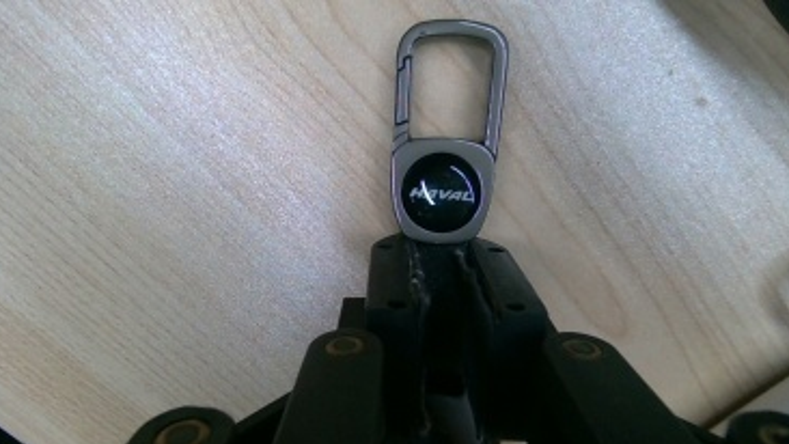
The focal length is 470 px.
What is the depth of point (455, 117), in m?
0.098
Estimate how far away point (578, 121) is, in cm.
9.8
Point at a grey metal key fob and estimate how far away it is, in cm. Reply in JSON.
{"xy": [443, 162], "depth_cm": 7.9}
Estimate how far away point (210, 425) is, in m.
0.060
